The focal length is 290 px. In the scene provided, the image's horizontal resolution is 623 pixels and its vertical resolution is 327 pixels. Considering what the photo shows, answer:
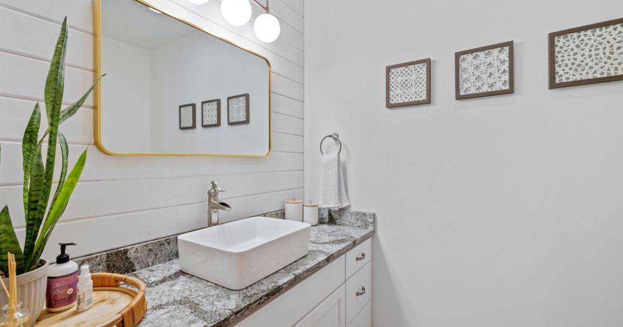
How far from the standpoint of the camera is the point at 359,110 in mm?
1723

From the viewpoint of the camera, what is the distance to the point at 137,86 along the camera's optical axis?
106 cm

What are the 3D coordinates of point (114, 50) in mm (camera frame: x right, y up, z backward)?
(-662, 380, -992)

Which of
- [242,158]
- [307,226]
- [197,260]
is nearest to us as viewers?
[197,260]

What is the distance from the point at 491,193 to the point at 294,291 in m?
1.02

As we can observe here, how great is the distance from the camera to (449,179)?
1479 millimetres

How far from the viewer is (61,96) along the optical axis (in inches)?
26.9

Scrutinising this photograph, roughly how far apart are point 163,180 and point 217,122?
0.36 meters

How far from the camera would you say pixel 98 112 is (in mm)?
938

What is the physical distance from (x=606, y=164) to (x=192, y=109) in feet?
5.62

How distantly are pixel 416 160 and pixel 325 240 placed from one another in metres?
0.64

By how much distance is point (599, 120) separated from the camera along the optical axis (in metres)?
1.20

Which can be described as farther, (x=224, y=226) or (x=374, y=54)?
(x=374, y=54)

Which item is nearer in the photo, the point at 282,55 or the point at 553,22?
the point at 553,22

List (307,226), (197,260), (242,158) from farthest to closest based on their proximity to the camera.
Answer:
1. (242,158)
2. (307,226)
3. (197,260)

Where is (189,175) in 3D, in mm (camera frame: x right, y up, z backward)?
(-510, -49, -1233)

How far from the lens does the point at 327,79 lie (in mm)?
1830

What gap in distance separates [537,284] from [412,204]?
620 millimetres

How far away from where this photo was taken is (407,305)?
1588 mm

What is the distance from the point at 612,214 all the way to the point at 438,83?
89 centimetres

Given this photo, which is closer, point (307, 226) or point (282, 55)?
point (307, 226)

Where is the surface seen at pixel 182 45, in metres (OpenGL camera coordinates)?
(-0.53, 0.48, -1.20)

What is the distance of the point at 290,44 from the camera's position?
182 centimetres
